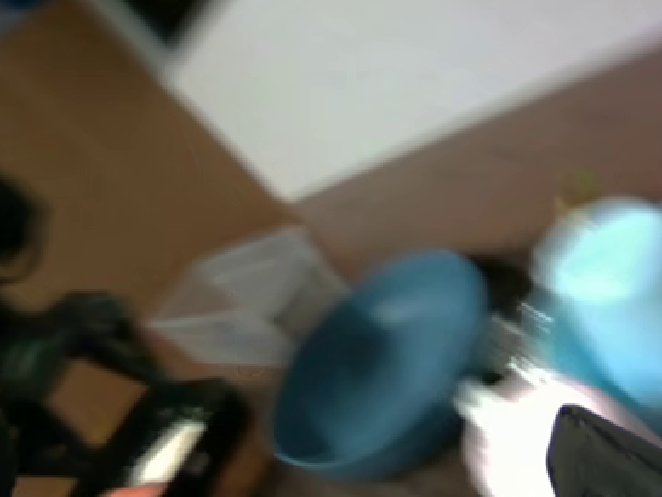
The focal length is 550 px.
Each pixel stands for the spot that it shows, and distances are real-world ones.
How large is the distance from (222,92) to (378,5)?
0.405m

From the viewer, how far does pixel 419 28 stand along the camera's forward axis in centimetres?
69.7

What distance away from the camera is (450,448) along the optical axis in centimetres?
36.0

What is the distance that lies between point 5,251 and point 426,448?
32.0cm

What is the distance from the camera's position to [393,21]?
27.95 inches

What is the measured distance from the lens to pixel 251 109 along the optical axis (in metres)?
1.007

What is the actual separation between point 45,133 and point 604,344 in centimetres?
98.9

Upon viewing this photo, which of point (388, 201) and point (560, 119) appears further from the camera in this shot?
point (388, 201)

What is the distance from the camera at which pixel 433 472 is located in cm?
35.5

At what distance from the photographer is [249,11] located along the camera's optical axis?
829 mm

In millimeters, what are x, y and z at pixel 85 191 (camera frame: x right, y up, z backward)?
(-459, 107, -990)

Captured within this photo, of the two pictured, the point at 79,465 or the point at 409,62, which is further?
the point at 409,62

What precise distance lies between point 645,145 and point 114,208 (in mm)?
859

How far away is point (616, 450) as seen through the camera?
82mm

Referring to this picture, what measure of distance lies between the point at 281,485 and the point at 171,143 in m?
0.801

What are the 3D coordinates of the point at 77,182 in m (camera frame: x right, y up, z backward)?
(-0.473, 0.123, -0.984)

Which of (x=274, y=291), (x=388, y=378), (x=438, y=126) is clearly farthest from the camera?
(x=438, y=126)

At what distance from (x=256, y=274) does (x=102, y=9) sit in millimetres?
660

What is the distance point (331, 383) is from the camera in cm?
49.2

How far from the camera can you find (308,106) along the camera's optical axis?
0.912m

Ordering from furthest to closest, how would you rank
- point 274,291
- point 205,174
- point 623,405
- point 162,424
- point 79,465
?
point 205,174, point 162,424, point 274,291, point 79,465, point 623,405

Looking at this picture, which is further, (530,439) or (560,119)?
(560,119)

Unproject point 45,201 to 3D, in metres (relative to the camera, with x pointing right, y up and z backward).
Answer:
(-0.520, 0.085, -0.952)
